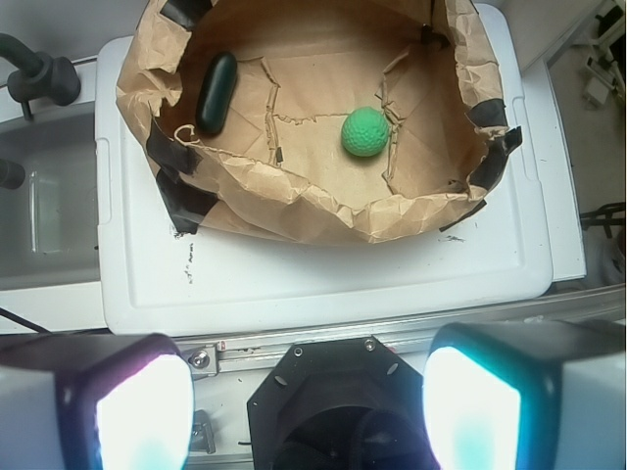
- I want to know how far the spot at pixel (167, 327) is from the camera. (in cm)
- ~31.5 centimetres
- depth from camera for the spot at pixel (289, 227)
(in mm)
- ~222 millimetres
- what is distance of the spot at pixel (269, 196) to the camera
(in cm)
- ~19.7 centimetres
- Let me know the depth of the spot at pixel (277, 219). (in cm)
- ~21.7 centimetres
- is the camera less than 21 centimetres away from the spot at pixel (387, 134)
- nope
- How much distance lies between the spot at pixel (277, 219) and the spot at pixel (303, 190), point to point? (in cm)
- ~3.3 centimetres
